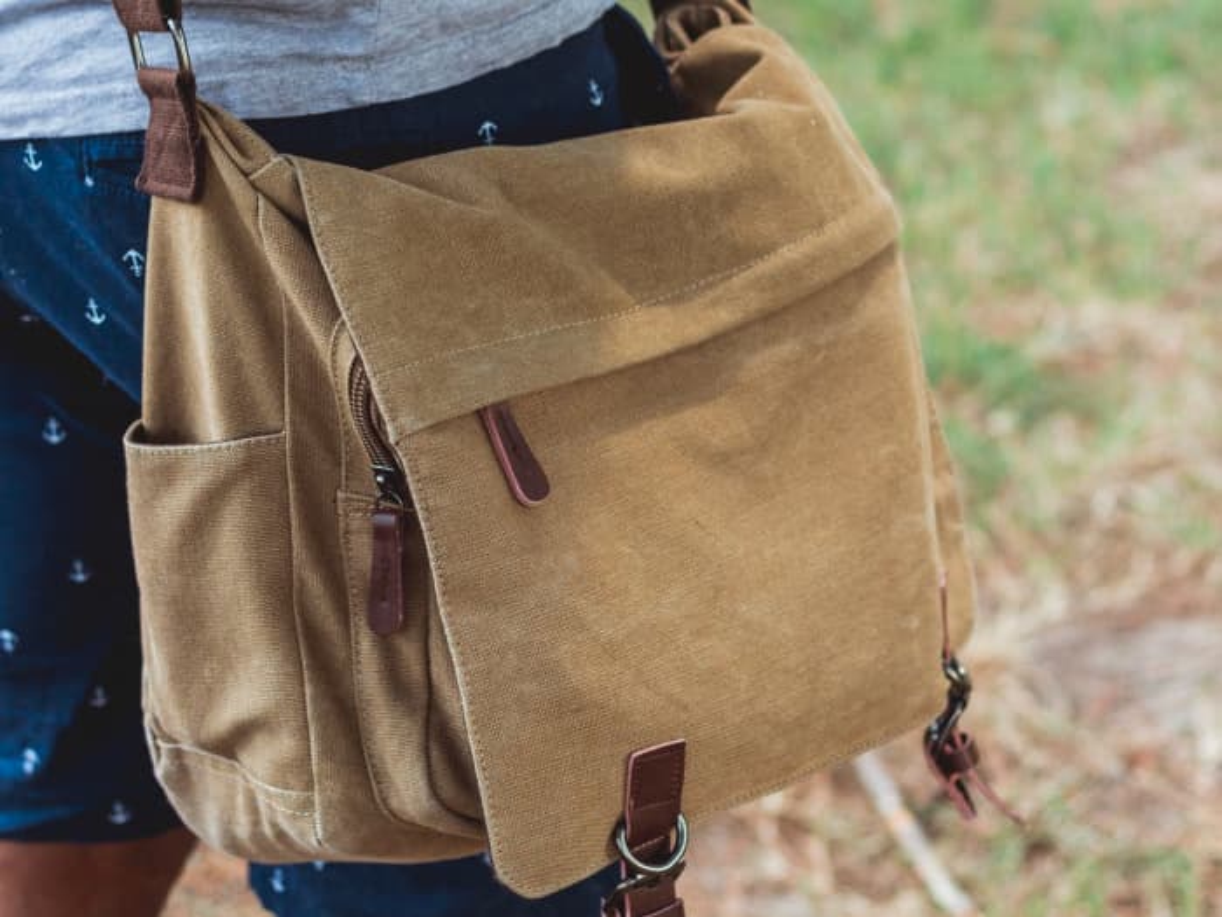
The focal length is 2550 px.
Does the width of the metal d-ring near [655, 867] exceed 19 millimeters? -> Yes.
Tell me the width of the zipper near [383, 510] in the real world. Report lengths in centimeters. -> 1.7 centimeters.
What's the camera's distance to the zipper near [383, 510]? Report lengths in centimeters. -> 105.8 centimeters.
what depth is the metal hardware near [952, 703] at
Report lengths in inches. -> 49.0 inches.
